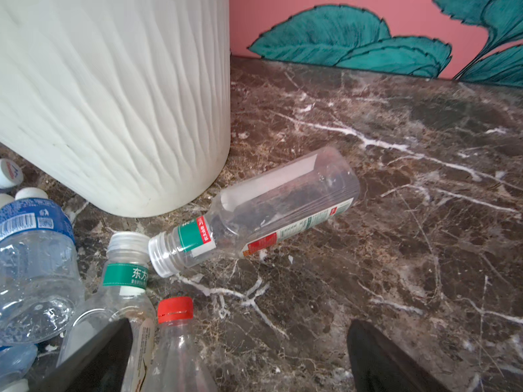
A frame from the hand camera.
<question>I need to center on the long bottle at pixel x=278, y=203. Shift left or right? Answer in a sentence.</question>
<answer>To reach the long bottle at pixel x=278, y=203, the hand has to go right.</answer>
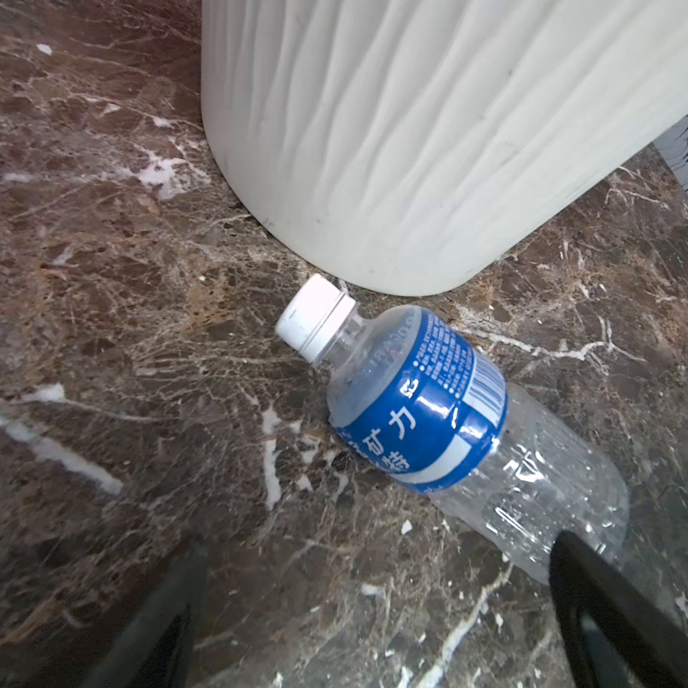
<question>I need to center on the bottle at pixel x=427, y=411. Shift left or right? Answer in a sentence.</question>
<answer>To reach the bottle at pixel x=427, y=411, the hand has to go right.</answer>
